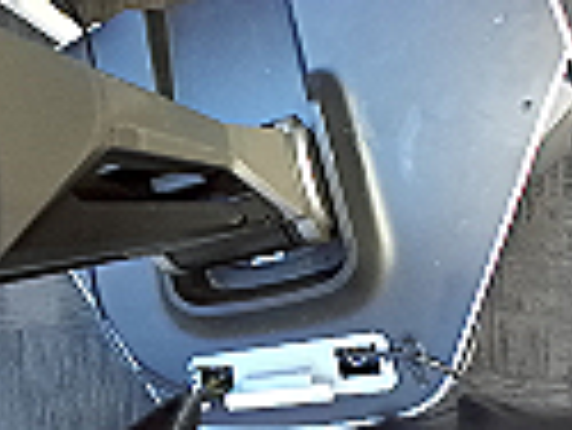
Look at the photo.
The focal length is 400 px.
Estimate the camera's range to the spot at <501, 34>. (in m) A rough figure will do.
0.39 m.
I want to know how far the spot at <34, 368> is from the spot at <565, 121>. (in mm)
1087 mm.
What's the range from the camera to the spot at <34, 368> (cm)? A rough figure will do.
89 cm.
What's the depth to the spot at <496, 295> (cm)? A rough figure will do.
65 cm.
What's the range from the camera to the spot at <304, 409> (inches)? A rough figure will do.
17 in.
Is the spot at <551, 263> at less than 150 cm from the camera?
Yes.
